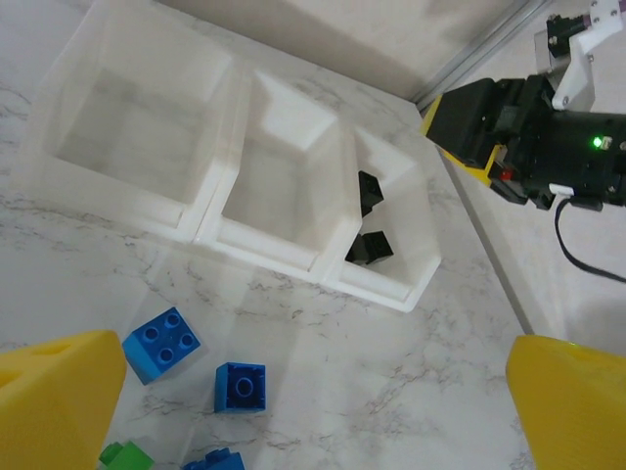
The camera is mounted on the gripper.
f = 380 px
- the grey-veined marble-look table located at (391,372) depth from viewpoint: 39.1 centimetres
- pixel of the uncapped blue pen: Uncapped blue pen not found
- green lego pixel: (127,455)
